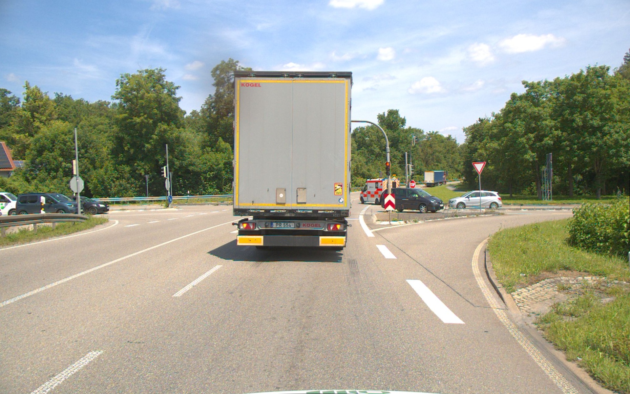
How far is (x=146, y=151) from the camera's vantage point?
59.3m

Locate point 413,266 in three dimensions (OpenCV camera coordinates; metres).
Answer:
(1.96, 1.44, 11.05)

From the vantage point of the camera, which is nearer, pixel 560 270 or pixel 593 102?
pixel 560 270

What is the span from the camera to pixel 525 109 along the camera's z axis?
180ft

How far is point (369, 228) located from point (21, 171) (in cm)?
5772

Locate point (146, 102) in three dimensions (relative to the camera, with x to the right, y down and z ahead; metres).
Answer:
(-19.11, -9.53, 58.15)

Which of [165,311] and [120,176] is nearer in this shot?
[165,311]

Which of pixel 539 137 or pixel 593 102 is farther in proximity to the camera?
pixel 539 137

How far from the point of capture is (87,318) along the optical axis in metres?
6.30

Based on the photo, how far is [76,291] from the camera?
322 inches

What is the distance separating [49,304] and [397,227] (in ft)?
57.0

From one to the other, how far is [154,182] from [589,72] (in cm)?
4754

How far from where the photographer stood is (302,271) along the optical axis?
10.1 m

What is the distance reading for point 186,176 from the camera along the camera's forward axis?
208ft

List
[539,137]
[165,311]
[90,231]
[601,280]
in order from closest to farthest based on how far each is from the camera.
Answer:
[165,311]
[601,280]
[90,231]
[539,137]

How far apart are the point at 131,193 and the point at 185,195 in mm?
6831

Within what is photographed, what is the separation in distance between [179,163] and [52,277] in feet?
177

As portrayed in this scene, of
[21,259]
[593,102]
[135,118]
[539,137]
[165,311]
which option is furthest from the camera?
[539,137]

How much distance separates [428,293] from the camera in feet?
26.5

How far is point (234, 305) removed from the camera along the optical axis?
723cm

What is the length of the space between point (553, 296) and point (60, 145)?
67.1 m

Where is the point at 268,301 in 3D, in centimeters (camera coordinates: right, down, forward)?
(-73, 144, 741)

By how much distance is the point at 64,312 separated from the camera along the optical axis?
22.0 feet
